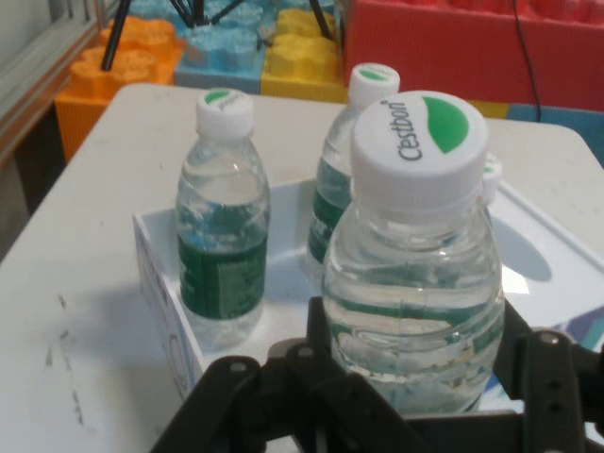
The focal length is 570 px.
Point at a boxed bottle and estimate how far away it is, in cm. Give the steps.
Location: (221, 226)
Edge pixels: (176, 221), (269, 217)
Size in the image = √((269 − 176)² + (221 − 217)²) = 93 px
True size ≈ 5.8 cm
Depth = focal length × true size / size in the image = 570 × 5.8 / 93 = 35.5 cm
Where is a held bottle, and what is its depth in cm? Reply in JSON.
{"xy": [415, 274], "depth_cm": 14.4}
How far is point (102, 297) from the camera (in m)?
0.445
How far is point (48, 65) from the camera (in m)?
0.842
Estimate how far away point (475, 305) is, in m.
0.148
